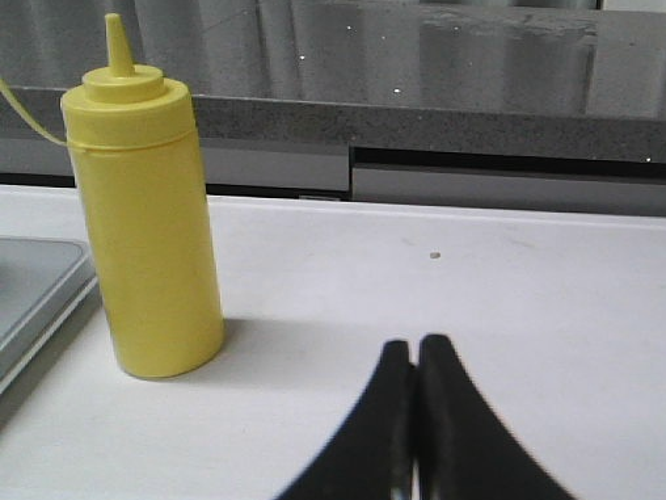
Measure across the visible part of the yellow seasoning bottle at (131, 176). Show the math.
Real size ~ 17.5 cm
Edges: (86, 73), (211, 359)
Size in the image = sqrt((211 - 86)**2 + (359 - 73)**2) = 312 px
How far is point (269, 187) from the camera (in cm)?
61.7
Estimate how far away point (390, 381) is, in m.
0.095
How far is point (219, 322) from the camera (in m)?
0.395
